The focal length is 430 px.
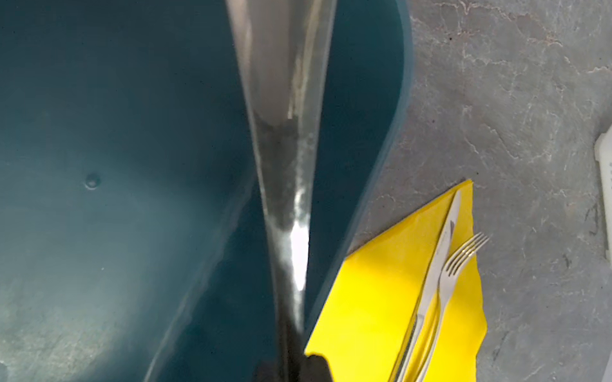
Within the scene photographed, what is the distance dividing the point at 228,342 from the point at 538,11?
0.342 meters

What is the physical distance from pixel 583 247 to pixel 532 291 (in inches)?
4.50

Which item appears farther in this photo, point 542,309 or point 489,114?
point 542,309

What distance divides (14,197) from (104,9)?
0.075 m

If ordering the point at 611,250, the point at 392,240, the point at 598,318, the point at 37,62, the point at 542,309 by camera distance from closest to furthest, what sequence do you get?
the point at 37,62 → the point at 392,240 → the point at 542,309 → the point at 611,250 → the point at 598,318

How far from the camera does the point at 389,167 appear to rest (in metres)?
0.289

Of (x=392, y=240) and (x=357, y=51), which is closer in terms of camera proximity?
(x=357, y=51)

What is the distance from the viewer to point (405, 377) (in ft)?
1.142

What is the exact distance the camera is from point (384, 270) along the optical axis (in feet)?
1.001

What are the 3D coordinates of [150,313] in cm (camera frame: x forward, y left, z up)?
(20.5, 7.3, -5.2)

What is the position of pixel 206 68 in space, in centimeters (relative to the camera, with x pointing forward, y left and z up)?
(19.1, 4.6, 5.3)

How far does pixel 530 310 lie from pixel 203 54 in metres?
0.426

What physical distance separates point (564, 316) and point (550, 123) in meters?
0.237

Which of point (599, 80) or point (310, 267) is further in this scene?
point (599, 80)

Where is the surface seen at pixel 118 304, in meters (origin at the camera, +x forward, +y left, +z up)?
(0.195, 0.084, -0.046)

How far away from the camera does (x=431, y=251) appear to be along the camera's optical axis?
1.099 feet

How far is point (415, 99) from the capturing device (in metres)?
0.289

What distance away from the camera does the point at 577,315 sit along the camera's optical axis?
0.560m

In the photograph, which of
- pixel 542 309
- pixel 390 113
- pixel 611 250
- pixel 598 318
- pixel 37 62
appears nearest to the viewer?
pixel 37 62

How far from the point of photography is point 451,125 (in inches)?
12.57

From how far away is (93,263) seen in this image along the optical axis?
0.183m

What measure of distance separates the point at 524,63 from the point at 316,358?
351mm

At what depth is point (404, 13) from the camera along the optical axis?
6.74 inches
